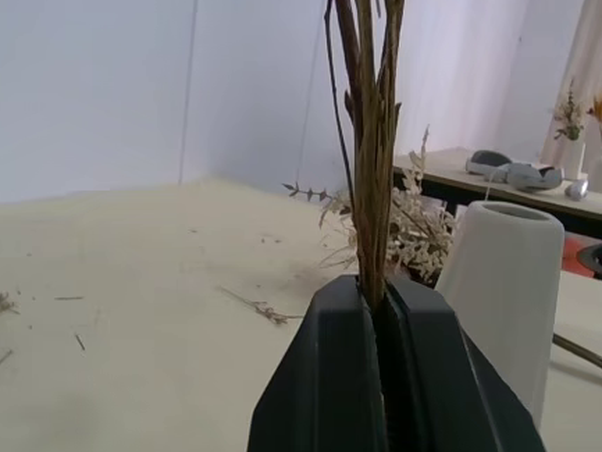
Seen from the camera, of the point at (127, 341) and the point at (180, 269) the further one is the point at (180, 269).
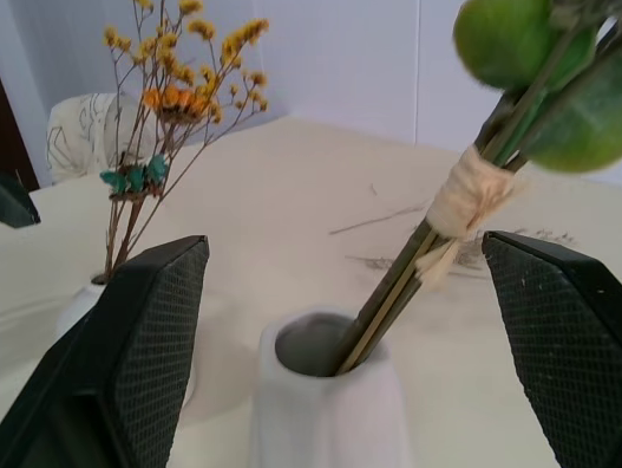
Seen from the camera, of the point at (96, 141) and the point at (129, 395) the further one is the point at (96, 141).
